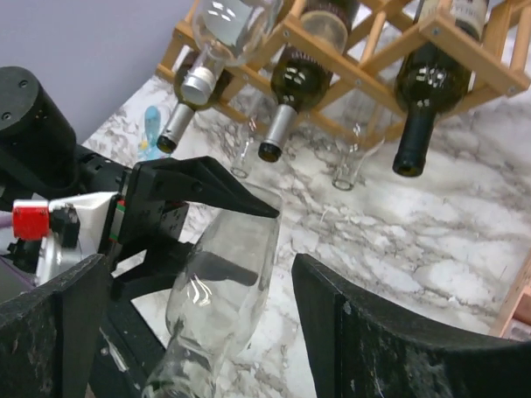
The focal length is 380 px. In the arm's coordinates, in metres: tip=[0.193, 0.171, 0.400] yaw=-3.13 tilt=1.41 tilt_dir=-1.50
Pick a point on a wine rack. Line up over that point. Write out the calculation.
Wine rack: at (500, 80)
Where the gripper would land: (324, 375)
Error right in the image ≈ 0.229 m
Error up in the image ≈ 0.239 m
Image right, in the arm's axes = (cos(yaw), sin(yaw)) = (cos(-3.13), sin(-3.13)) = (-1.000, -0.012)
Image up, in the arm's axes = (-sin(yaw), cos(yaw)) = (0.012, -1.000)
Move = error right * image right + error up * image up = 0.229 * (-1.000, -0.012) + 0.239 * (0.012, -1.000) = (-0.226, -0.242) m
Goal = tip + move = (0.193, 0.171) + (-0.226, -0.242) = (-0.033, -0.071) m
Distance to move = sqrt((-0.226)^2 + (-0.242)^2) = 0.331 m
Lined up before moving (within 0.02 m)? 0.331 >= 0.02, so no
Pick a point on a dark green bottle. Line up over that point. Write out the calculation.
Dark green bottle: at (430, 87)
Where the gripper would land: (324, 375)
Error right in the image ≈ 0.169 m
Error up in the image ≈ 0.253 m
Image right, in the arm's axes = (cos(yaw), sin(yaw)) = (cos(-3.13), sin(-3.13)) = (-1.000, -0.012)
Image up, in the arm's axes = (-sin(yaw), cos(yaw)) = (0.012, -1.000)
Move = error right * image right + error up * image up = 0.169 * (-1.000, -0.012) + 0.253 * (0.012, -1.000) = (-0.166, -0.255) m
Goal = tip + move = (0.193, 0.171) + (-0.166, -0.255) = (0.027, -0.084) m
Distance to move = sqrt((-0.166)^2 + (-0.255)^2) = 0.304 m
Lined up before moving (within 0.02 m)? 0.304 >= 0.02, so no
